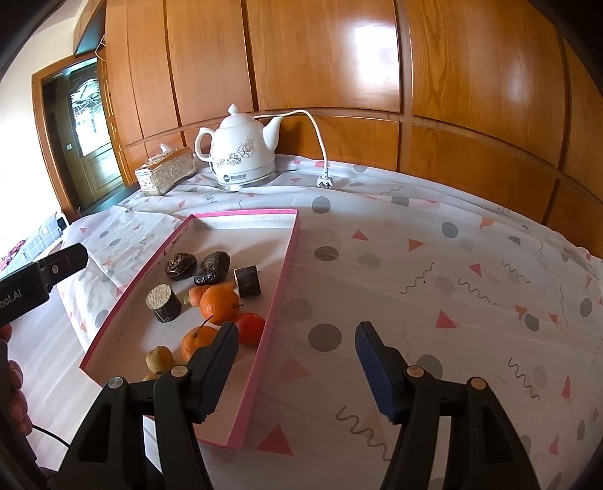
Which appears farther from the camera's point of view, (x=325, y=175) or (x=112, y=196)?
(x=112, y=196)

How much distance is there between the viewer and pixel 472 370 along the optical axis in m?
0.153

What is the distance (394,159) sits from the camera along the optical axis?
0.430 m

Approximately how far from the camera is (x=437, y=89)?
284mm

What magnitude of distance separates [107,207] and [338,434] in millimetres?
911

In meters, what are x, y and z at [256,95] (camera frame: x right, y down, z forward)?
(-0.105, -0.439, 0.490)

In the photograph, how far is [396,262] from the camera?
0.899 feet

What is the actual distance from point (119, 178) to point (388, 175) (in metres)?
4.298

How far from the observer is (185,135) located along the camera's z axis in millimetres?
694

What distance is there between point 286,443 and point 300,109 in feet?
1.951

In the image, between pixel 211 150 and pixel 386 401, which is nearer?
pixel 386 401

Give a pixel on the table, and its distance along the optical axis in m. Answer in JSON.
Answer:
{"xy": [433, 264], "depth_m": 0.268}

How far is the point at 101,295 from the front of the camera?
0.850 ft

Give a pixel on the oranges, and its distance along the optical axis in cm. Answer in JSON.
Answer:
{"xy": [218, 299], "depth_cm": 19.8}

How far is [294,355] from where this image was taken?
0.188 meters

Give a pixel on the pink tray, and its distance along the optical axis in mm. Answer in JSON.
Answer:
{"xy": [286, 264], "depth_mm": 246}

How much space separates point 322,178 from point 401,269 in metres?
0.242

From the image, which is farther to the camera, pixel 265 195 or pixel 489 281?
pixel 265 195

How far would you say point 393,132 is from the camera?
0.393 meters

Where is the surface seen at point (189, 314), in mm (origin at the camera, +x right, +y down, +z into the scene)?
(-116, 56, 226)
